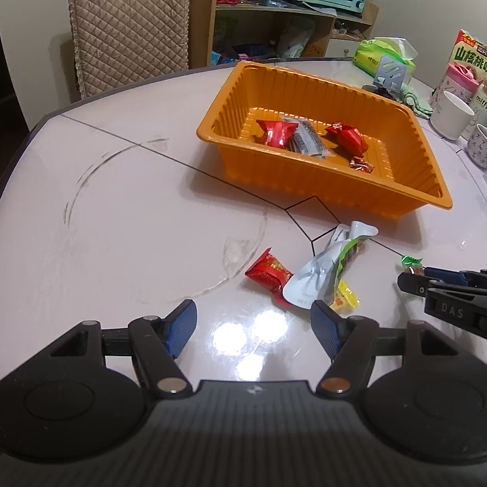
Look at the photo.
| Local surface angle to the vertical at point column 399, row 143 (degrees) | 15 deg |
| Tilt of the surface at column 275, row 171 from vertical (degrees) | 14 deg |
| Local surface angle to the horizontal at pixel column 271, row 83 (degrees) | 76 deg |
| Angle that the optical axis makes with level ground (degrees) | 58 deg |
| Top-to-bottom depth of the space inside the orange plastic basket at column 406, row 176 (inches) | 2.5 inches |
